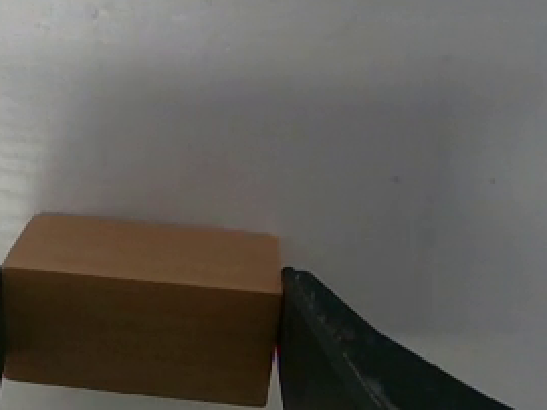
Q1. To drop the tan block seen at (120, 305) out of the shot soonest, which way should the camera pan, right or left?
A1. Right

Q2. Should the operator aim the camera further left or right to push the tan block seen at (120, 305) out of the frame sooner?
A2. Right

